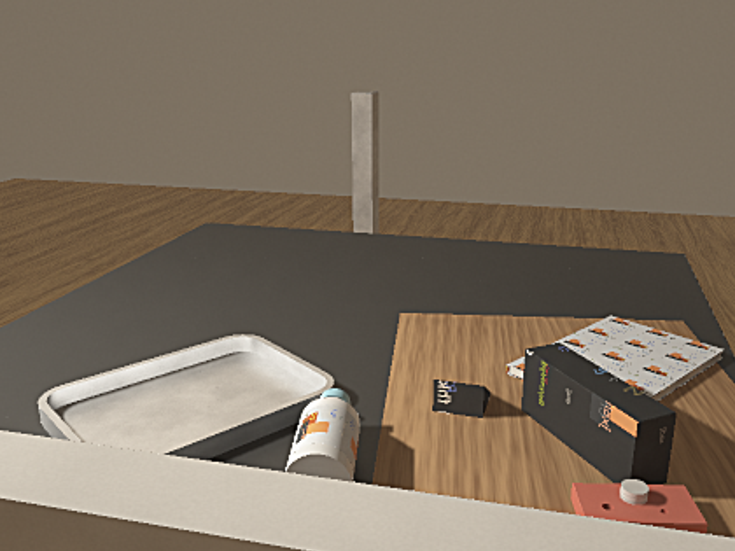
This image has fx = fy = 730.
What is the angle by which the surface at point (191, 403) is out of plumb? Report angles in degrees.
about 90 deg
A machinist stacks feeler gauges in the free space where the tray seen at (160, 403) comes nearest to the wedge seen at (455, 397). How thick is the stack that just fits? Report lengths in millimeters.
about 103 millimetres
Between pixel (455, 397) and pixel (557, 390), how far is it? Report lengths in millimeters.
about 103 millimetres
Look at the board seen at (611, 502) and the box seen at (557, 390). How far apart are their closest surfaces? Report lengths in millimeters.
about 5 millimetres
